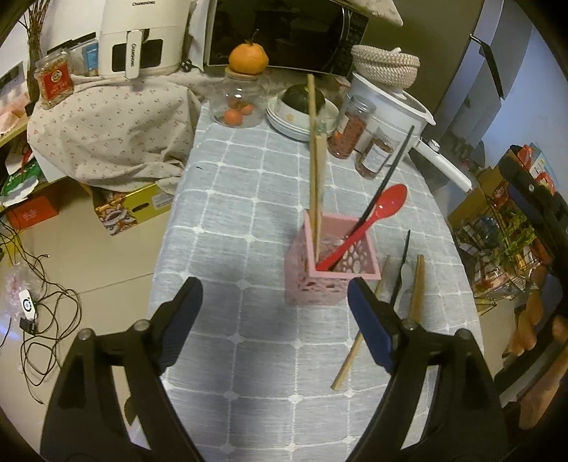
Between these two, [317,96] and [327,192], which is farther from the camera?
[317,96]

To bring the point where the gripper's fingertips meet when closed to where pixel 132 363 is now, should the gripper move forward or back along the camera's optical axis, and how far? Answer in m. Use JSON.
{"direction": "back", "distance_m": 0.082}

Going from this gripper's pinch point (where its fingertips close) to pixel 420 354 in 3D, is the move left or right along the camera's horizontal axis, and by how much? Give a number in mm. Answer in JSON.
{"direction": "right", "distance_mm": 51}

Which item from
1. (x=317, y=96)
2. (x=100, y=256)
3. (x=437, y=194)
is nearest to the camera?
(x=317, y=96)

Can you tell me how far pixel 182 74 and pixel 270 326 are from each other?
562mm

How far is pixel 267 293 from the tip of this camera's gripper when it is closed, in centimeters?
14.0

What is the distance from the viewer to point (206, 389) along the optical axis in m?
0.17

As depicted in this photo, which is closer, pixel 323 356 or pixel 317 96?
pixel 323 356

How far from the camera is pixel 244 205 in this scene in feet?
1.08

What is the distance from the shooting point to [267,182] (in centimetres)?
36.8

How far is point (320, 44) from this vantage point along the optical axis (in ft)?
1.41

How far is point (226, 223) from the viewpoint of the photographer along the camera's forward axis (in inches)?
12.02

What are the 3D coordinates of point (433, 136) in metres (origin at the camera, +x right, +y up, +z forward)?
(0.513, 0.280, 0.523)

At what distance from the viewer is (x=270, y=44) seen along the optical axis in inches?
15.64

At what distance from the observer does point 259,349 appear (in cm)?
21.7

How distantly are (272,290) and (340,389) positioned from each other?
0.16m

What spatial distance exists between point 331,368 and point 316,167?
22.8 cm

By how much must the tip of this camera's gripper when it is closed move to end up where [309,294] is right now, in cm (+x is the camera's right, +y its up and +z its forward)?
(3.8, -4.1, 9.5)

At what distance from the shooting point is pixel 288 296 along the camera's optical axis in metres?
0.25

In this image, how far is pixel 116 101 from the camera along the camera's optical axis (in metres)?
0.34

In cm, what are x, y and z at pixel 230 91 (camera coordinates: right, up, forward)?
(-9.4, 28.1, 39.8)

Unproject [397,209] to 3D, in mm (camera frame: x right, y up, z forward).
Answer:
(131, 15, 206)

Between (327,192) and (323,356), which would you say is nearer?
(323,356)

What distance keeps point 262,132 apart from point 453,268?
528mm

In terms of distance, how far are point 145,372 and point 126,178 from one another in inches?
23.97

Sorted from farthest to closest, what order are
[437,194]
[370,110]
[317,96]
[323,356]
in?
[437,194], [317,96], [370,110], [323,356]

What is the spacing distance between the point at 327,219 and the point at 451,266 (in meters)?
0.36
